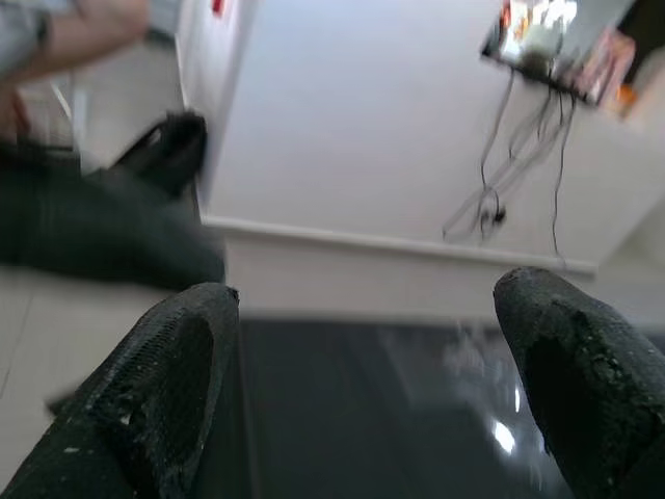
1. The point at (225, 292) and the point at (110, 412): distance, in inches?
About 1.6 inches
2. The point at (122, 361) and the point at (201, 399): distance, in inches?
About 0.8 inches
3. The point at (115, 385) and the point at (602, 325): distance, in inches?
About 3.0 inches
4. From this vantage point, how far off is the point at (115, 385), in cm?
About 6.1 centimetres
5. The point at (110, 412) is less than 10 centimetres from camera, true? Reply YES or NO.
YES
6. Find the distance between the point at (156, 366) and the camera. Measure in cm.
About 6.6 centimetres
